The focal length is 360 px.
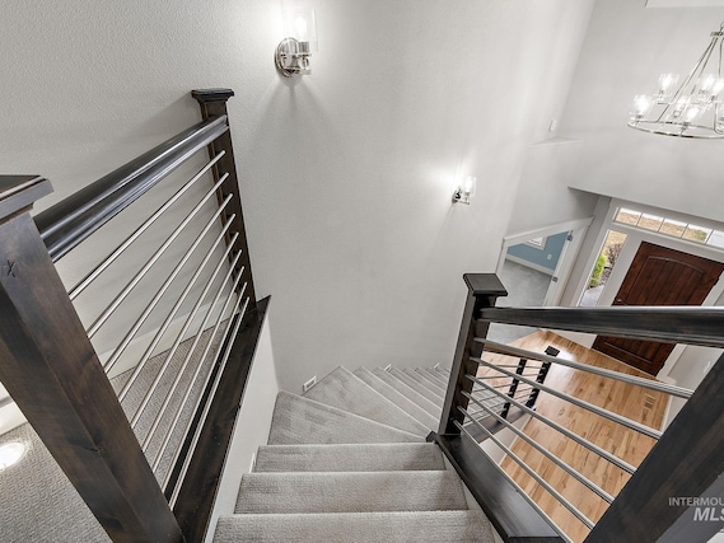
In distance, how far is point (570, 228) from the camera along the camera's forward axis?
5324mm

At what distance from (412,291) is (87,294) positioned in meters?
2.71

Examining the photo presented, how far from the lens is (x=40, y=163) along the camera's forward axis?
1.14m

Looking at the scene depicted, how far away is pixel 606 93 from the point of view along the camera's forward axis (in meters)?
4.50

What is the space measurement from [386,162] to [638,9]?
3.87 metres

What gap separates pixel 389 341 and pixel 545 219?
2.99 metres

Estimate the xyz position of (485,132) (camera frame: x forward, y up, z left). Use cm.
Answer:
(351, 132, -117)

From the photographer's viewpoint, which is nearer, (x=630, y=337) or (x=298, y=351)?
(x=630, y=337)

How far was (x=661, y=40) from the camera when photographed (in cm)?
408

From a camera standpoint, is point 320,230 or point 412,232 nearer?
point 320,230

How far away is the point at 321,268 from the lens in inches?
97.3

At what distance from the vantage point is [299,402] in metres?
2.32

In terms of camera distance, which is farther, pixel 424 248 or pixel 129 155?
pixel 424 248

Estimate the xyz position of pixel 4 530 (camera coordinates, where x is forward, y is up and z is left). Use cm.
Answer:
(101, -73, 101)

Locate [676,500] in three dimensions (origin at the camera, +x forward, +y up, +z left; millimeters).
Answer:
(634, -390, -534)

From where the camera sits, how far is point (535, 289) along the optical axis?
7.17 metres

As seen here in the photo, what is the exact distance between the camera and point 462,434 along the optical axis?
1625 millimetres

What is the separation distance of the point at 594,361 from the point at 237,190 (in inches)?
230

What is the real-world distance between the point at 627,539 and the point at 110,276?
68.5 inches

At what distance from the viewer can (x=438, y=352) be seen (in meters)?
4.51

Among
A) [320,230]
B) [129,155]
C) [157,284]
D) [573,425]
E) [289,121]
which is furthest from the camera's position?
[573,425]

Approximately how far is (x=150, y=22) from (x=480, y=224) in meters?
3.58

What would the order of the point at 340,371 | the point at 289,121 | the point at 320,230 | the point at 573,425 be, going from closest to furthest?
the point at 289,121, the point at 320,230, the point at 340,371, the point at 573,425
